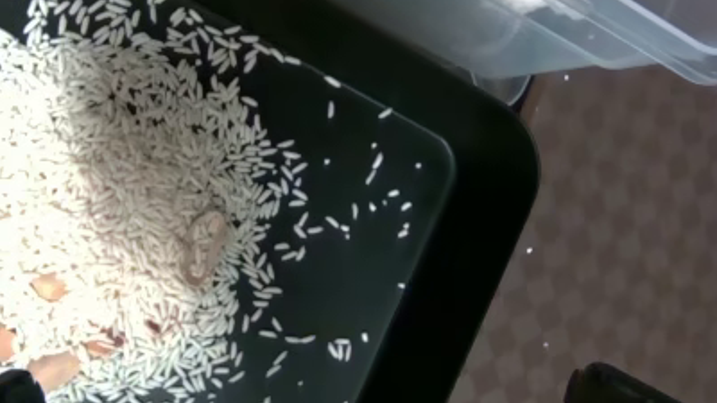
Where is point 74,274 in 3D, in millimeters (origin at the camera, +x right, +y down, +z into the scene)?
(-98, 25, 192)

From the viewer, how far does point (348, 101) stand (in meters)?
0.23

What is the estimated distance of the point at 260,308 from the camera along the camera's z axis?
0.22 metres

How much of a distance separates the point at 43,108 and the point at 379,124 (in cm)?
12.2

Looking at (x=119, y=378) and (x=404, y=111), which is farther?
(x=404, y=111)

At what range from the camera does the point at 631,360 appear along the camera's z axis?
0.28 m

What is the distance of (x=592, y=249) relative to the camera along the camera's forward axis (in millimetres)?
271

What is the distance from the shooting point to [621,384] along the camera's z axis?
3.45 inches

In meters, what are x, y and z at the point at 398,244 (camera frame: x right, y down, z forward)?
(0.015, 0.017, 0.237)

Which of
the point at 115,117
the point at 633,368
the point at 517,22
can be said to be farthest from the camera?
the point at 633,368

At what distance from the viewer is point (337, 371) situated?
0.23 m

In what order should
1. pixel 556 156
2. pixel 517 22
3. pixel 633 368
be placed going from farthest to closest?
pixel 633 368 → pixel 556 156 → pixel 517 22

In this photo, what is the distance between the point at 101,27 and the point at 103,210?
0.06 metres

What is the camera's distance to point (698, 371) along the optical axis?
0.982 feet

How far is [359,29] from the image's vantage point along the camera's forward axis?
0.657 feet

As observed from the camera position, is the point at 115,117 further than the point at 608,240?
No

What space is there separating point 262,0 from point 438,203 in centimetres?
10.5

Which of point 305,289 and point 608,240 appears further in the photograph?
point 608,240

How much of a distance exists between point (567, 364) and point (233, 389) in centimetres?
15.0

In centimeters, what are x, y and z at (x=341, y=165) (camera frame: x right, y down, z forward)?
(-0.7, -1.4, 22.6)

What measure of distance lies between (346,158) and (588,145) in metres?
0.11

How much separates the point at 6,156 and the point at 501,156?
0.18 metres

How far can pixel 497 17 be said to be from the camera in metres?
0.17
